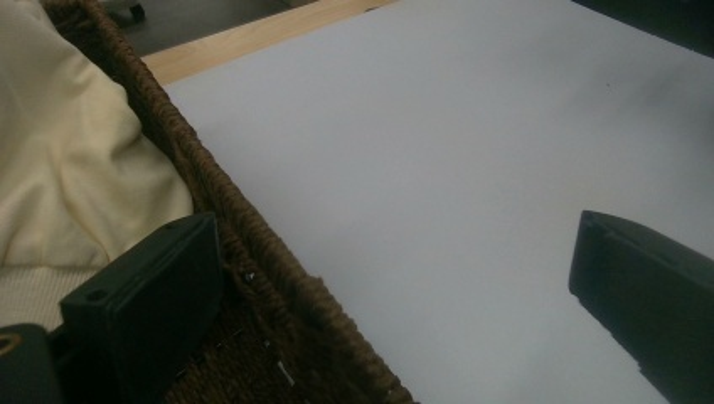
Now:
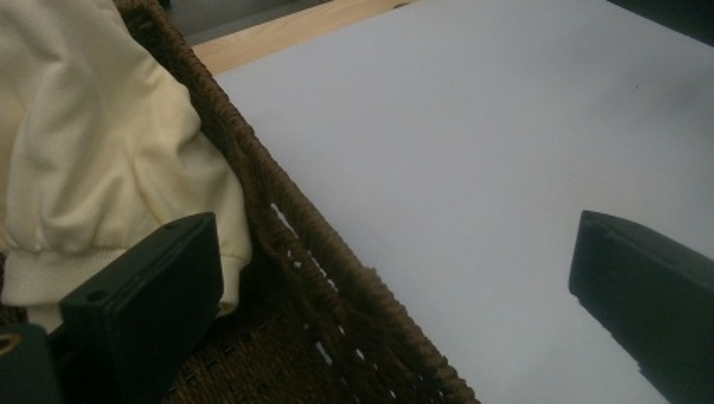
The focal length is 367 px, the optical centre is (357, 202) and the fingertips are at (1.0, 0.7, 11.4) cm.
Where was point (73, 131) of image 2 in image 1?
out of view
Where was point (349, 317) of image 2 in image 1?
[299, 333]
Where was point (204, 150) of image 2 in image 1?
[147, 155]
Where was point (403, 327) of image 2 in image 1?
[349, 344]
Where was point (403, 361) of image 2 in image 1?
[354, 382]
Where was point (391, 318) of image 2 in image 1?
[337, 334]
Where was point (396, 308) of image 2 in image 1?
[342, 323]
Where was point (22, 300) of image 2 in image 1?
out of view
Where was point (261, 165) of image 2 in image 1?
[201, 168]
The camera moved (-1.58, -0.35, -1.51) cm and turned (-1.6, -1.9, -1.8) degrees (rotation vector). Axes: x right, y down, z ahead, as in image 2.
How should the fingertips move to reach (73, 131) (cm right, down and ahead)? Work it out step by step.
In image 1: out of view, so can't triangulate
Depth by eye ≈ 15.4 cm
Right of the camera ≈ -12.1 cm
Down from the camera ≈ -3.0 cm
From the fingertips = (right, down, depth) - fingertips = (-12.1, -3.0, 15.4) - (1.0, 0.7, 11.4) = (-13.1, -3.7, 4.0) cm
Between the fingers? no
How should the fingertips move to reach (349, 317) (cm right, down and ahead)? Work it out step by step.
In image 1: (299, 333)
Lens distortion: small
Without the rotation = (299, 333) rotated by (1.6, 1.9, 1.8) degrees = (308, 319)
Shift in x = 308 - 349 = -41 px
Pixels from centre = 308 - 357 = -49 px
Depth = (focal length × move right - pixels from centre × move ahead) / shift = (367 × (-1.58) - (-49) × (-1.51)) / (-41) = (-579.86 - 73.99) / (-41) = -653.85 / (-41) = 15.9 cm
Right of the camera = (x - centre x) × depth / focal length = (349 - 357) × 15.9 / 367 = -0.3 cm
Down from the camera = (y - centre y) × depth / focal length = (317 - 202) × 15.9 / 367 = 5.0 cm
From the fingertips = (right, down, depth) - fingertips = (-0.3, 5.0, 15.9) - (1.0, 0.7, 11.4) = (-1.3, 4.3, 4.5) cm
Between the fingers? no
